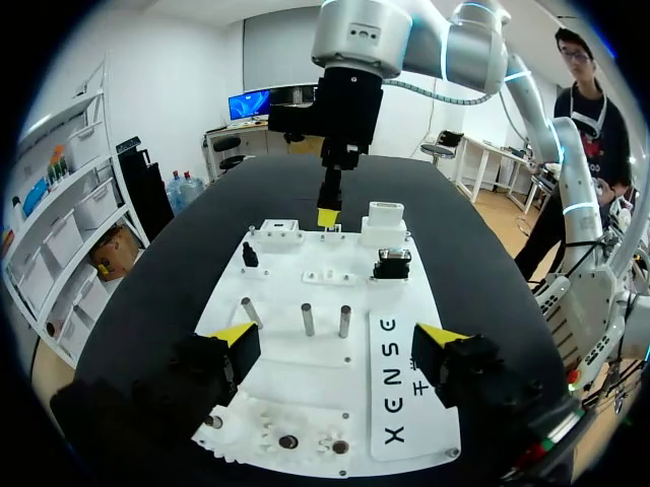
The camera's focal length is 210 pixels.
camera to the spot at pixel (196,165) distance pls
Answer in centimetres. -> 206.0 cm
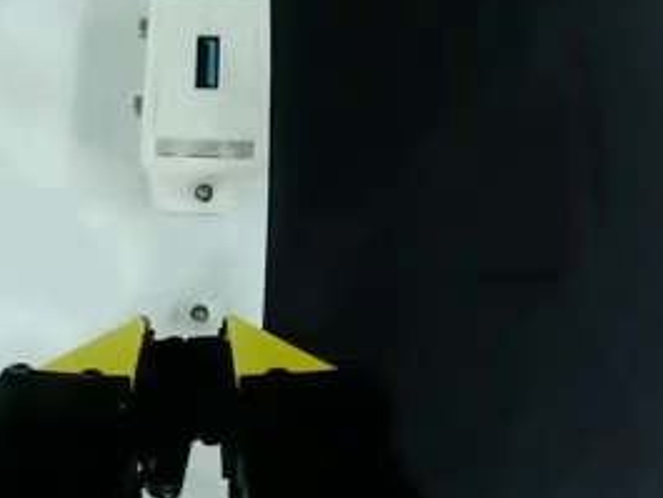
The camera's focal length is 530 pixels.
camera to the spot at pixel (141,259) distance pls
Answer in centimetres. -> 12.7 cm
